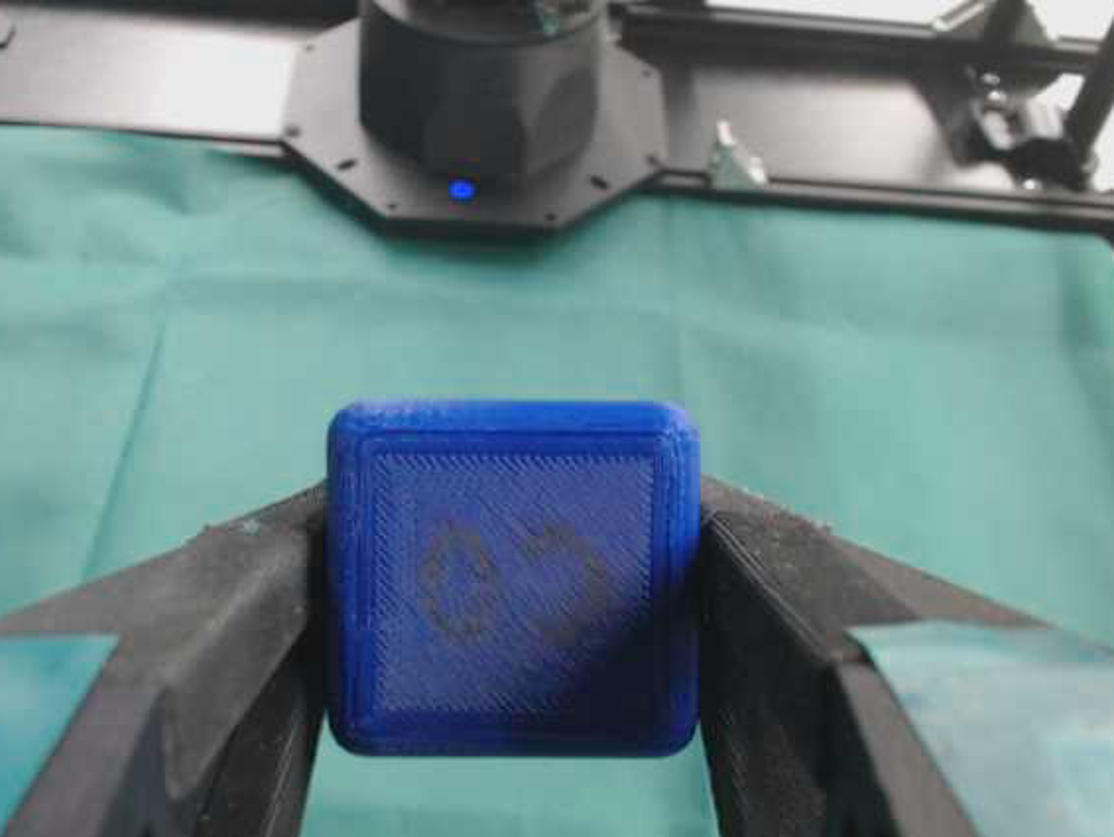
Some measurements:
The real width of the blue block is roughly 37 millimetres.
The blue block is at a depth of 131 millimetres.
